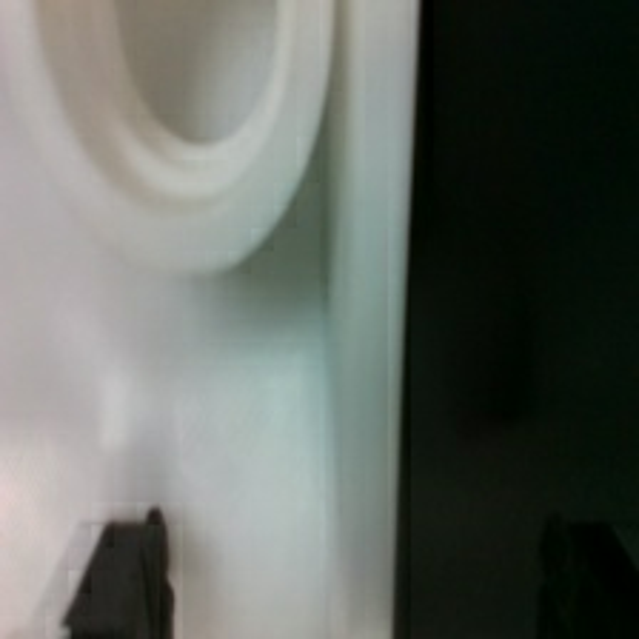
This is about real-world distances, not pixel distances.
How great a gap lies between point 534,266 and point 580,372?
1.9cm

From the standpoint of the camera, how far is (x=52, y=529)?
8.7 centimetres

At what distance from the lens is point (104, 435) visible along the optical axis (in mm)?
85

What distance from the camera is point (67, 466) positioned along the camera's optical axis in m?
0.085

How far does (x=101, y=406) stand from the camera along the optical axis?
0.276 ft

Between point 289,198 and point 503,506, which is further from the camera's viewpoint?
point 503,506

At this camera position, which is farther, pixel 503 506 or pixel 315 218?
pixel 503 506

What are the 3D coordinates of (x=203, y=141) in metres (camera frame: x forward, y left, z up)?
(0.077, 0.020, 0.017)

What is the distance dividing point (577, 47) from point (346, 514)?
0.222ft

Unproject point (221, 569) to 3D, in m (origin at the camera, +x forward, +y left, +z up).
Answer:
(0.095, 0.022, -0.030)

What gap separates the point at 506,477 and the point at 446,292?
1.19 inches

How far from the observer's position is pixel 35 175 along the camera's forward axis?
73mm

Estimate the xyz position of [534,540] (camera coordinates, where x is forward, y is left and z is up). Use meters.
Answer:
(0.106, -0.049, -0.030)

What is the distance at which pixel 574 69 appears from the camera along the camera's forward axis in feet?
0.275

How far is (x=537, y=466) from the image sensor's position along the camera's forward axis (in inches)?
3.98

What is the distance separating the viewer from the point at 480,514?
4.01 inches

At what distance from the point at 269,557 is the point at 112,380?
3.7 cm

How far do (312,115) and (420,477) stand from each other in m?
0.051

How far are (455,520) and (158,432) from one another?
0.211 feet

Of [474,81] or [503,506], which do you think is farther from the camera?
[503,506]

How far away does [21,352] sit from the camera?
0.259 ft
